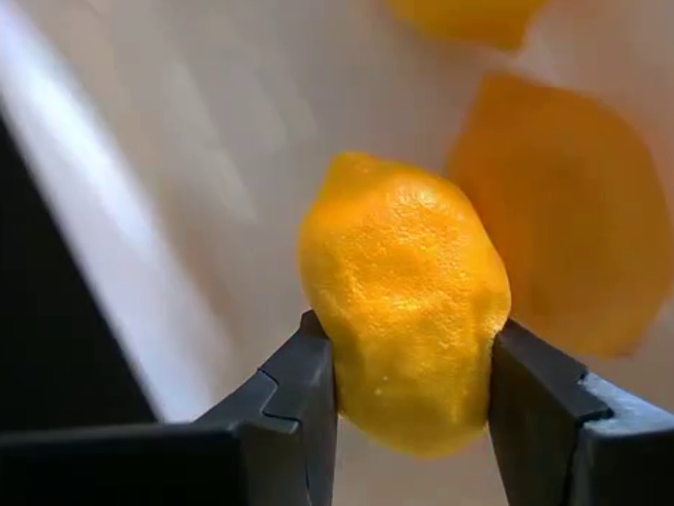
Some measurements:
Distance of the surface at (x=239, y=45) from the lens?
a. 0.20 m
b. 0.14 m
c. 0.10 m
b.
Between the surface at (x=273, y=106) and the surface at (x=531, y=156), what's closest to the camera?
a. the surface at (x=531, y=156)
b. the surface at (x=273, y=106)
a.
Is the gap between the camera and the surface at (x=140, y=368) smaller than 0.09 m?
a. Yes
b. No
b.
At what distance from the camera does the surface at (x=70, y=296) appear?
a. 0.35 m
b. 0.16 m
c. 0.75 m
d. 0.07 m
b.
